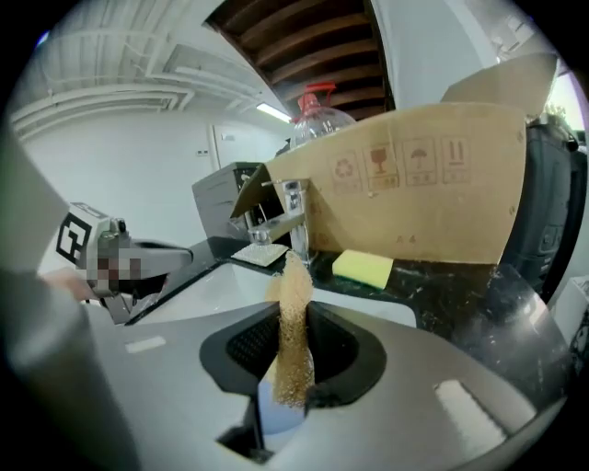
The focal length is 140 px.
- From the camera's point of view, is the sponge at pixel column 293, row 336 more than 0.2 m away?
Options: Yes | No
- No
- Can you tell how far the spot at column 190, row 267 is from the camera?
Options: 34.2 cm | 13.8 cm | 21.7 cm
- 34.2 cm
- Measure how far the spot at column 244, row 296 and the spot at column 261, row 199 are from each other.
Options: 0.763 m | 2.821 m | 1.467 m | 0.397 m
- 0.397 m
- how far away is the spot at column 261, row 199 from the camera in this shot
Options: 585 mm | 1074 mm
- 585 mm
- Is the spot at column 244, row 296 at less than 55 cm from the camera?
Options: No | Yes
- Yes
